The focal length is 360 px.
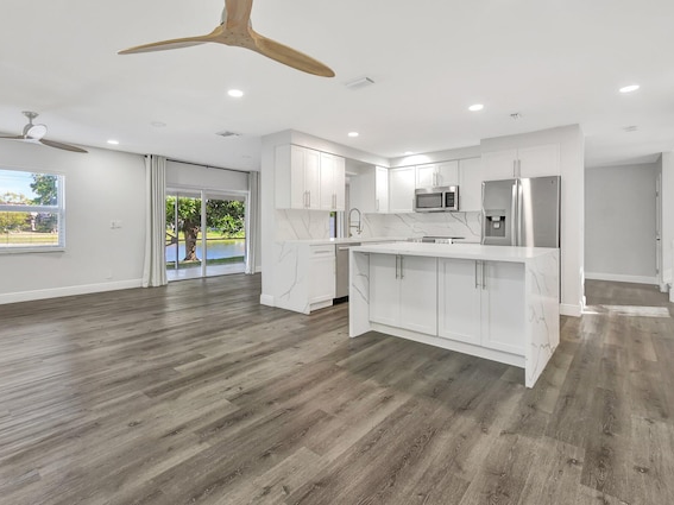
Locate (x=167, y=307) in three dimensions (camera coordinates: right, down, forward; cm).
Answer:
(-248, 80, 524)

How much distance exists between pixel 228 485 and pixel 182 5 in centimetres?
265

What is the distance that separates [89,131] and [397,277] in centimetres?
482

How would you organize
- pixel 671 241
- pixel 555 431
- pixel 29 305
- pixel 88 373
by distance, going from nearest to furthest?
pixel 555 431
pixel 88 373
pixel 29 305
pixel 671 241

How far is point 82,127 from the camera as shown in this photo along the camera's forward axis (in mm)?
4942

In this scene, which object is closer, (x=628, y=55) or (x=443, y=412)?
(x=443, y=412)

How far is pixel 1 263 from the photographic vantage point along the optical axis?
210 inches

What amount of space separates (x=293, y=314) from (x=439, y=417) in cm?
286

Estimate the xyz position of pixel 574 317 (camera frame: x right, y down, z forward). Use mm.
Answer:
(3034, 837, 4748)

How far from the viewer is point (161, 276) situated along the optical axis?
711 centimetres

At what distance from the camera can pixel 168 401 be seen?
2405 millimetres

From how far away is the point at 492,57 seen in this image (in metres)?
2.90

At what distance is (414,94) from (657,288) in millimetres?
6379

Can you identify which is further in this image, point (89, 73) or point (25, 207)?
point (25, 207)

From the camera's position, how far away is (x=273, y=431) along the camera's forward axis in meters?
2.06

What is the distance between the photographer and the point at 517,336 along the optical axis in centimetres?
298

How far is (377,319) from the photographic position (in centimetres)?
388

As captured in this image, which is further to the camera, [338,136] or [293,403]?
[338,136]

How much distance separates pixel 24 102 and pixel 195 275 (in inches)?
196

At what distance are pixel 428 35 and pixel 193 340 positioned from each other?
3399mm

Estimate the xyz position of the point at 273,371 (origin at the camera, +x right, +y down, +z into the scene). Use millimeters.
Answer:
(-509, 952, 2910)

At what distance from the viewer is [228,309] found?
5079 mm

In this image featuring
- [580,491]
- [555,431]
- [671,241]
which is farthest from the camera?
[671,241]
